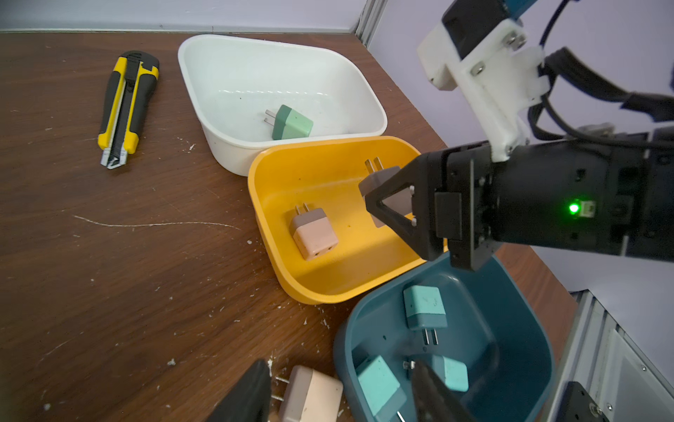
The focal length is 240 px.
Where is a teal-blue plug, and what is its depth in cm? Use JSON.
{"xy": [424, 308], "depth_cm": 27.6}
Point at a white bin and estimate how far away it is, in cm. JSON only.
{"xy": [244, 76], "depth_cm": 33.3}
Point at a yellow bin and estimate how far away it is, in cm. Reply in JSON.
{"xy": [314, 173], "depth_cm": 30.6}
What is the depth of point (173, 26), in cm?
36.8
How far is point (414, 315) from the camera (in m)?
0.278
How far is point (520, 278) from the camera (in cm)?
40.9
